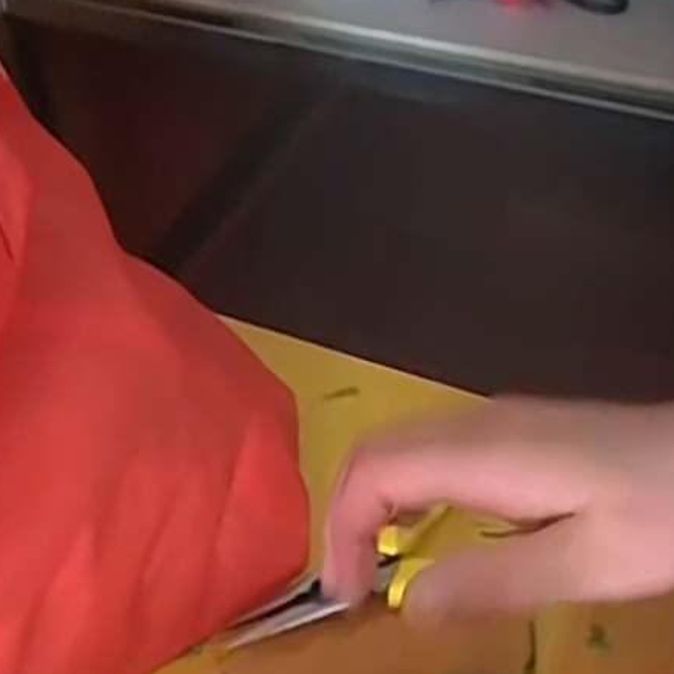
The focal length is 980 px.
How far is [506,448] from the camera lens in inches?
11.06

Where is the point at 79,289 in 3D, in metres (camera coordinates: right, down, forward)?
(-0.098, -0.018, 0.371)

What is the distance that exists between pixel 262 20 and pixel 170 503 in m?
0.403

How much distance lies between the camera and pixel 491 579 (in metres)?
0.269

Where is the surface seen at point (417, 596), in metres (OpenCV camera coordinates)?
(0.021, 0.069, 0.269)

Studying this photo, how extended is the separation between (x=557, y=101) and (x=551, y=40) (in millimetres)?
84

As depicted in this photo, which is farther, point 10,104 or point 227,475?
point 10,104

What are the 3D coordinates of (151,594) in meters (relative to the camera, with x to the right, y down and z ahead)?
(-0.068, 0.095, 0.369)

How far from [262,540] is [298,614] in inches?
1.27

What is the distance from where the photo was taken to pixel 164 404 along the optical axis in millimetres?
374

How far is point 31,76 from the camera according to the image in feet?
2.594

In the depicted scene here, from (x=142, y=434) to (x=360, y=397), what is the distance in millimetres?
150

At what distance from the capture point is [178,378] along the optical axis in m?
0.383

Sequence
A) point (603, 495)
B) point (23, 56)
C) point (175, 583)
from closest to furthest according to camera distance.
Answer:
1. point (603, 495)
2. point (175, 583)
3. point (23, 56)

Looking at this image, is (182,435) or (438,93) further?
(438,93)

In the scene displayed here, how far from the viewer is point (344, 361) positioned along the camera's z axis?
50.0cm

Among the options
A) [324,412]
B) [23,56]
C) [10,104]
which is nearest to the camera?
[10,104]

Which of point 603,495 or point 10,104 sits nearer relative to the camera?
point 603,495

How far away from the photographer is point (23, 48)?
769mm

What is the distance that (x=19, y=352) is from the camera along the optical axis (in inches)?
13.58

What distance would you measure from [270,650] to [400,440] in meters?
0.135

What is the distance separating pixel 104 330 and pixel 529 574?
181 millimetres

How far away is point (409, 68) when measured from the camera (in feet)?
2.041
